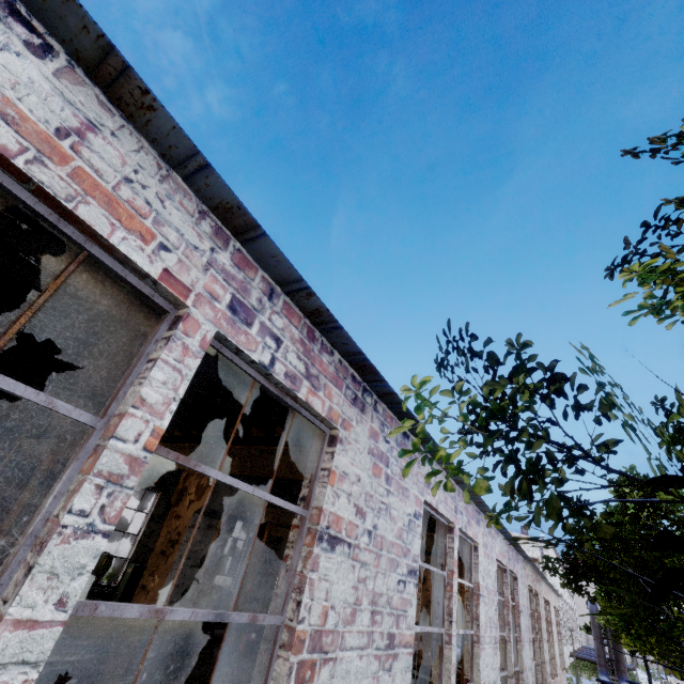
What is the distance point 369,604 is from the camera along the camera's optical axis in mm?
3535

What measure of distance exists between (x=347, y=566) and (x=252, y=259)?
300 cm

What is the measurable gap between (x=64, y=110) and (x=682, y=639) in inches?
578

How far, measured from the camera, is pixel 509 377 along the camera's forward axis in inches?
146

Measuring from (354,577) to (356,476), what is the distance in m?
0.93

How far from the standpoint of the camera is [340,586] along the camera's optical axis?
3164mm

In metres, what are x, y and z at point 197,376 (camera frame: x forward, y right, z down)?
(4.23, -1.79, 0.43)

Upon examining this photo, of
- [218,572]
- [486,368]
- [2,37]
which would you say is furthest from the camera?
[218,572]

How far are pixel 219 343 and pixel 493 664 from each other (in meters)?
9.35

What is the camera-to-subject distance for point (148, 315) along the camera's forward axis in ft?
10.7

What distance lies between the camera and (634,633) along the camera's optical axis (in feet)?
27.7

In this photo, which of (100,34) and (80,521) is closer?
(80,521)

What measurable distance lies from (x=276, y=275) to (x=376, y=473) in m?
2.61

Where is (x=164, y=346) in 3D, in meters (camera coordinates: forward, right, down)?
(2.05, -1.07, 0.03)

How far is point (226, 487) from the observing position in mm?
5625

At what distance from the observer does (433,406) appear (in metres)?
2.72

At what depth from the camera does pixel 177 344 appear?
211 centimetres

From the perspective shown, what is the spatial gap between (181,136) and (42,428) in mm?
10579

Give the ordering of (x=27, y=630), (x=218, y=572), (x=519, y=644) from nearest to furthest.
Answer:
1. (x=27, y=630)
2. (x=519, y=644)
3. (x=218, y=572)

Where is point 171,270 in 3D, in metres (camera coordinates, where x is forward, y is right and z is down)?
(2.13, -1.06, -0.44)

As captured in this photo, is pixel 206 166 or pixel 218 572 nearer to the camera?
pixel 206 166

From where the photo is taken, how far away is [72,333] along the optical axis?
373cm
